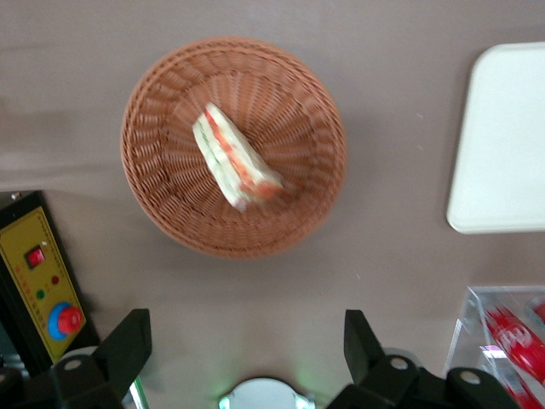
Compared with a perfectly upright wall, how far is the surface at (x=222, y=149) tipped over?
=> 40°
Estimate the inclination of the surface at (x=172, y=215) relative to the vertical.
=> 28°
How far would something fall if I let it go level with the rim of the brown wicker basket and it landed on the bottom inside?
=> 4.4 cm
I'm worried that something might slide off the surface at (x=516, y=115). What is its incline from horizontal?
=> 0°
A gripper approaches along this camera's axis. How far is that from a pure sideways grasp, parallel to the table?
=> 67°
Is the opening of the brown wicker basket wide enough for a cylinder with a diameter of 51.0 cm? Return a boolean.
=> False
